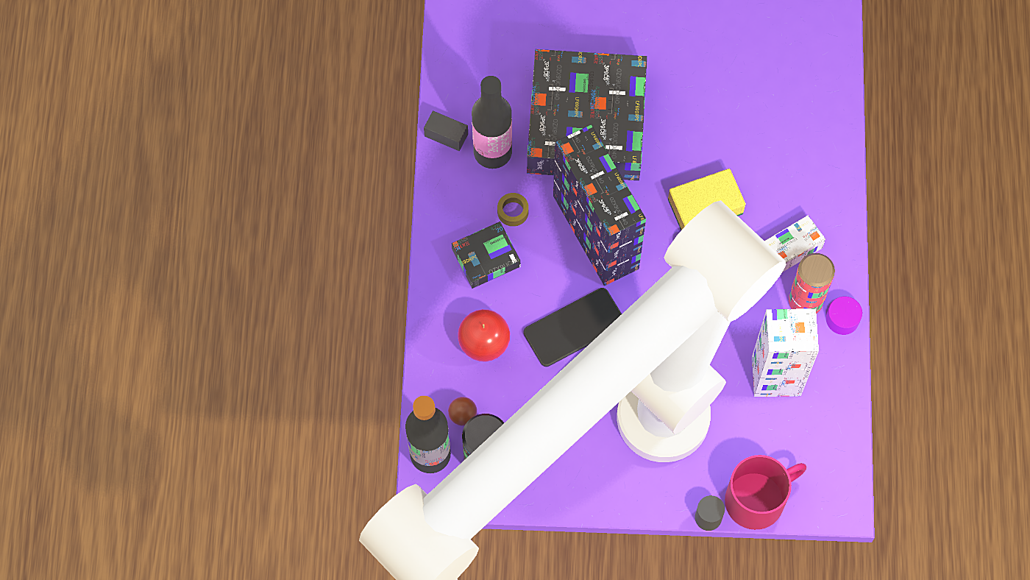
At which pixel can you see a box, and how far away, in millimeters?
[585,102], 3289 millimeters

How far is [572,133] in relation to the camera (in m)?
3.270

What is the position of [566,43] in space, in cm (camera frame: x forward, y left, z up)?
(339.6, -8.2, 38.9)

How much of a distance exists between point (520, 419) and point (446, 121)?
0.752m

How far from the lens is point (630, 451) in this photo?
3.158 m

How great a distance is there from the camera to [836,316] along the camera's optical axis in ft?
10.495

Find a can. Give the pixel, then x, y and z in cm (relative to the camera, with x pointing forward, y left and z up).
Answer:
(811, 282), at (310.9, -43.0, 1.1)

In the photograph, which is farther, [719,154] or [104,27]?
[104,27]

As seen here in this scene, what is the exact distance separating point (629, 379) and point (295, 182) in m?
1.758

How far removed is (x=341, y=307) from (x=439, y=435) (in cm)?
124.0

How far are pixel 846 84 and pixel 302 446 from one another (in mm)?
1344

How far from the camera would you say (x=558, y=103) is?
3.288m

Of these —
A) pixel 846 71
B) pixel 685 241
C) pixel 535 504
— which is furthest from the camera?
pixel 846 71

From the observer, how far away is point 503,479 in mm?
2691

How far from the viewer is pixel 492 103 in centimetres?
313.8

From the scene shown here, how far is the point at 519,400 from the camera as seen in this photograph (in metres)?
3.187

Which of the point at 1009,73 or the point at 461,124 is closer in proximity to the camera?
the point at 461,124

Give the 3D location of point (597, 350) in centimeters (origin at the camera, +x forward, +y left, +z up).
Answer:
(268.9, -10.3, -7.6)

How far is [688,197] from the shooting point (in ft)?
10.696
